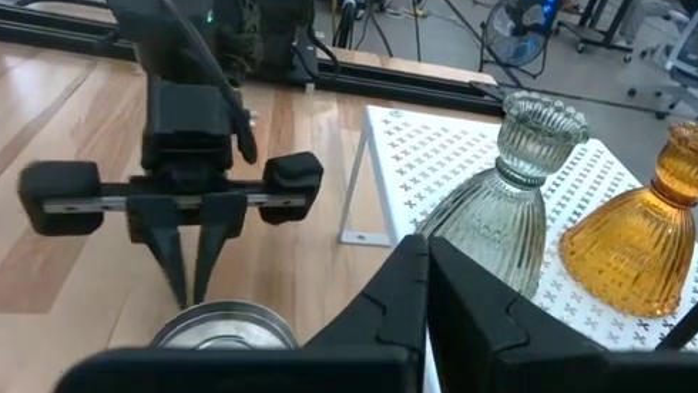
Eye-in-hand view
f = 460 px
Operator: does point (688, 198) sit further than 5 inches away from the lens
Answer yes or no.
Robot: yes
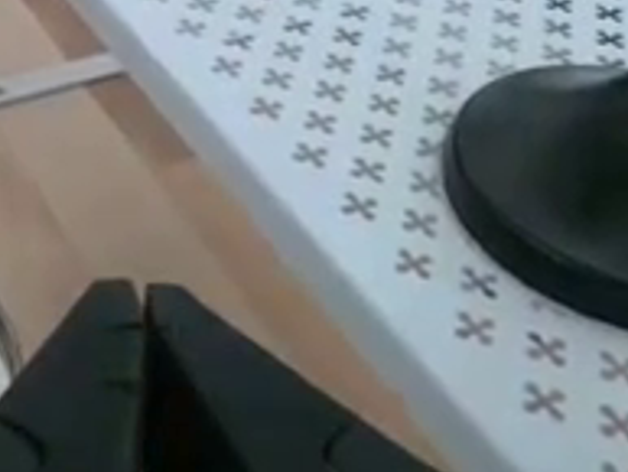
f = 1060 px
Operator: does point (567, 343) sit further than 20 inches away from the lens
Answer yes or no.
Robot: no
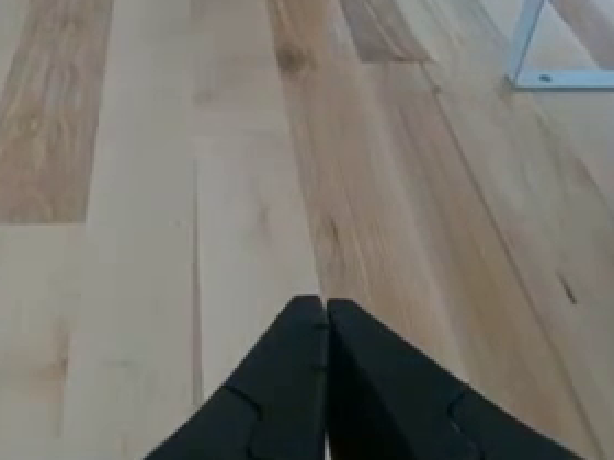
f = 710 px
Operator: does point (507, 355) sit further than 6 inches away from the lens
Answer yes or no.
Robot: yes
